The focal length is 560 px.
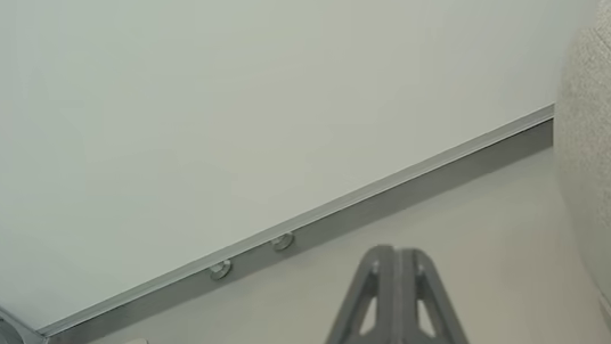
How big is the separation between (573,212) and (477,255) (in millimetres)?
281

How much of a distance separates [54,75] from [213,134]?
7.05 inches

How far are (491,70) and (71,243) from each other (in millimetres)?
595

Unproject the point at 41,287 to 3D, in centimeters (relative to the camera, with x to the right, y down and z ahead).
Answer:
(-37.5, 16.8, 83.7)

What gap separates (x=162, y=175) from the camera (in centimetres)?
73.2

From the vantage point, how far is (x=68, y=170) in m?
0.723

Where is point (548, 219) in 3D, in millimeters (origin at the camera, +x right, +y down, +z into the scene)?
(295, 57, 642)

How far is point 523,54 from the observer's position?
64.0 cm

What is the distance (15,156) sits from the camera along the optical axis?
710mm

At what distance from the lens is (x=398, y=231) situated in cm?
76.1

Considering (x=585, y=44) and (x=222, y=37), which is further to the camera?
(x=222, y=37)

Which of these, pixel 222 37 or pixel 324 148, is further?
pixel 324 148

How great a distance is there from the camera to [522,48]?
25.07 inches

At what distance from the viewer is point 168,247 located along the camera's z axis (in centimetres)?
80.0

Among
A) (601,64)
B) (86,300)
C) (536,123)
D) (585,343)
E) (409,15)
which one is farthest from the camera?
(86,300)

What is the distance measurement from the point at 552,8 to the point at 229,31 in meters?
0.357

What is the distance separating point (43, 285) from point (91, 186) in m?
0.203

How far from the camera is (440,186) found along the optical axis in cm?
78.5

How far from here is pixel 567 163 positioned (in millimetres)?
367

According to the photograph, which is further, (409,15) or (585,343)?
(409,15)

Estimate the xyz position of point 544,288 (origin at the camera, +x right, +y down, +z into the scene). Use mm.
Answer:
(262, 128, 577)

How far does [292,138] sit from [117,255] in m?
0.308

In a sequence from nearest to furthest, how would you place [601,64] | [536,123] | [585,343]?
1. [601,64]
2. [585,343]
3. [536,123]
